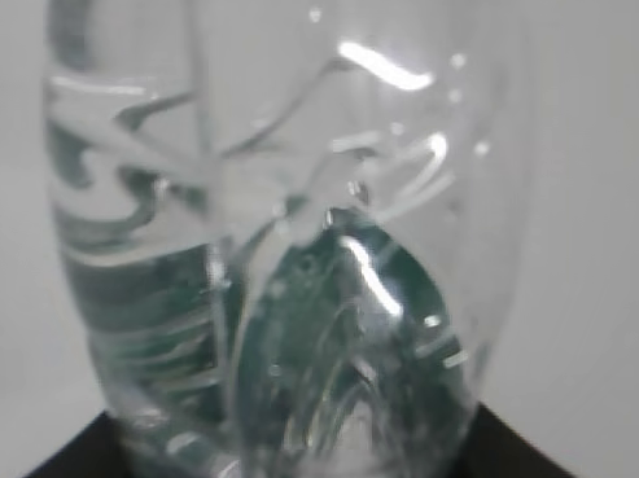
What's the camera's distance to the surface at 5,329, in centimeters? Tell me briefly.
The range from the camera to the surface at 5,329 is 26.2 cm.
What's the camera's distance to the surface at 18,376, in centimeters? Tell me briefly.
The range from the camera to the surface at 18,376 is 27.2 cm.
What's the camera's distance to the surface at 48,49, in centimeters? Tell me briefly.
The range from the camera to the surface at 48,49 is 28.1 cm.
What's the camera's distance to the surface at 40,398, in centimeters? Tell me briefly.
The range from the camera to the surface at 40,398 is 28.6 cm.
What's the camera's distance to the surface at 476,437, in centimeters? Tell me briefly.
The range from the camera to the surface at 476,437 is 8.6 cm.
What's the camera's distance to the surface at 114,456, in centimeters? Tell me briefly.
The range from the camera to the surface at 114,456 is 8.0 cm.
